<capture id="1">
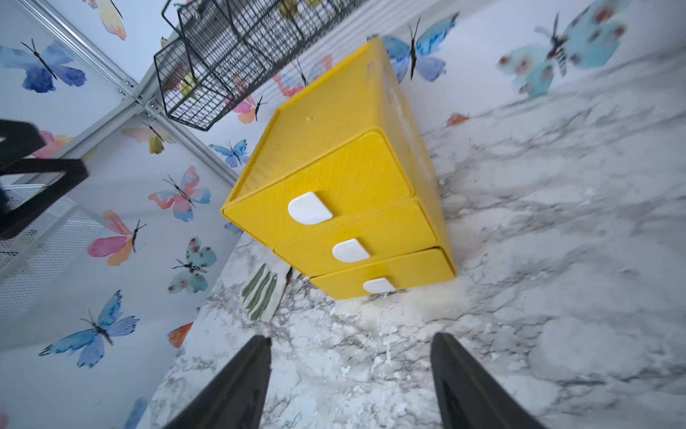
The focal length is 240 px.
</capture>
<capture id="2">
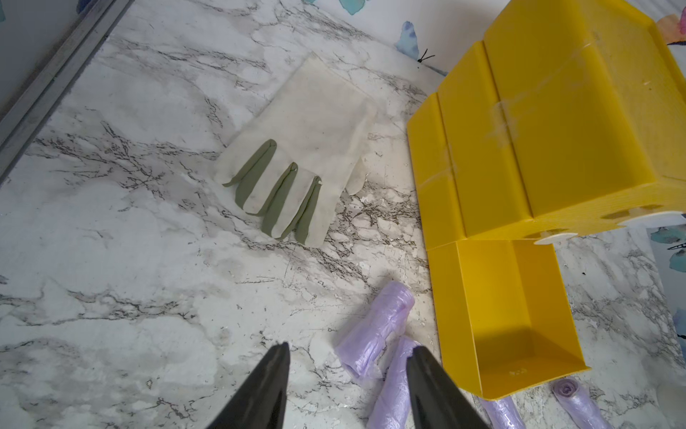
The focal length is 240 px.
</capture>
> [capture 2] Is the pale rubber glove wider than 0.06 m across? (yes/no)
yes
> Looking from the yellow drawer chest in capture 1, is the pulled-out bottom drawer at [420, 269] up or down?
down
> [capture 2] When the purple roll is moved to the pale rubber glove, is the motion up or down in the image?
up
